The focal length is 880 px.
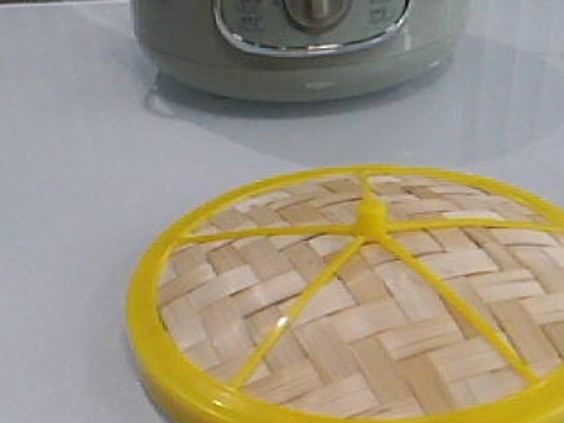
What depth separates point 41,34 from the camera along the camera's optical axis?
772 mm

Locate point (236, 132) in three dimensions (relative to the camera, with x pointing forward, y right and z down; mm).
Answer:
(585, -30, -52)

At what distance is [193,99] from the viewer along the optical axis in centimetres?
63.6

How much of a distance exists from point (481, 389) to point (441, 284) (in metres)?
0.051

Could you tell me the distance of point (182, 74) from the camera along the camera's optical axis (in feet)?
1.983

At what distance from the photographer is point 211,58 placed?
579mm

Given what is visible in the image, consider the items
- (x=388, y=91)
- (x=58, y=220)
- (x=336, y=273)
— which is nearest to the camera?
(x=336, y=273)

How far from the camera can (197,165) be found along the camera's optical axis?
0.547m

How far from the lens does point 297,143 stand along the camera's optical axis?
1.854 feet

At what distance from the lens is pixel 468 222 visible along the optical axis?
399 mm

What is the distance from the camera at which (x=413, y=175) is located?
0.478 m

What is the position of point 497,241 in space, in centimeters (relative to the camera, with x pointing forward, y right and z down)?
(38.8, 9.5, 1.4)

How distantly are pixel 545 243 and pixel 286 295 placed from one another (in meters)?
0.124

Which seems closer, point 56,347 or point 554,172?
point 56,347

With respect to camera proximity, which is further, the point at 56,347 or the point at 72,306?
the point at 72,306

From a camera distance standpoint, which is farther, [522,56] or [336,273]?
[522,56]

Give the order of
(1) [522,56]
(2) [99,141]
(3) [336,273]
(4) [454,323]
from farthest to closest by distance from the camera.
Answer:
(1) [522,56]
(2) [99,141]
(3) [336,273]
(4) [454,323]

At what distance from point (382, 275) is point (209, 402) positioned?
9.0cm

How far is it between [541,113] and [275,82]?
0.583 ft

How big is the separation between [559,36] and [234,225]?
0.406 m

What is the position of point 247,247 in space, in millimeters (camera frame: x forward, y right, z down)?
(400, -16, 16)

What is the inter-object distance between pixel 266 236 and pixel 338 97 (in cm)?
21.6

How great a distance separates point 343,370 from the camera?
329mm
